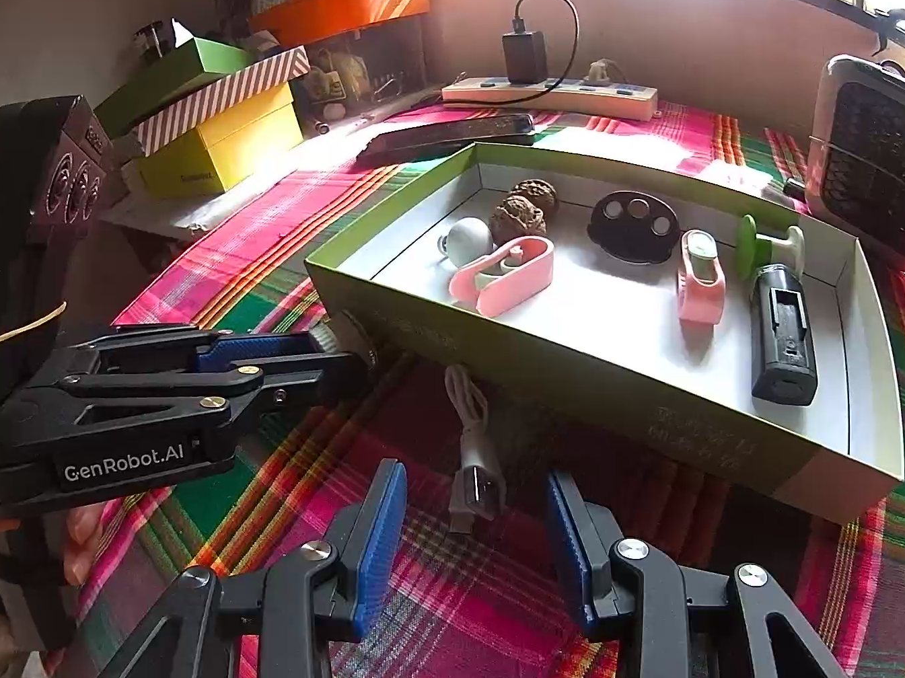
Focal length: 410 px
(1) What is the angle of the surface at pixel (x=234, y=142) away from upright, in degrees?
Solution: About 6°.
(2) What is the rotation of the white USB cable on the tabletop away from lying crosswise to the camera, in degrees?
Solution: About 90°.
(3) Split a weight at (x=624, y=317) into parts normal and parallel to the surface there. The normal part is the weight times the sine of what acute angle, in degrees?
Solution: About 89°.
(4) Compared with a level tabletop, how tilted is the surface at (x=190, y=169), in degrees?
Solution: About 89°.
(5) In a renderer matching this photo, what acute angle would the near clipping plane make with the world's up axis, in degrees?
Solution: About 45°.
